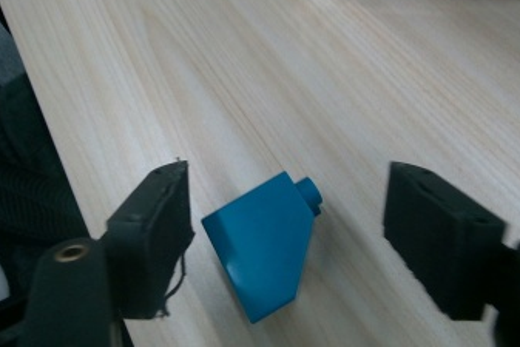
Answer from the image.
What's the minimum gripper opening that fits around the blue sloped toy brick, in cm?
2.7

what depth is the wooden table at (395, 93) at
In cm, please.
13.8

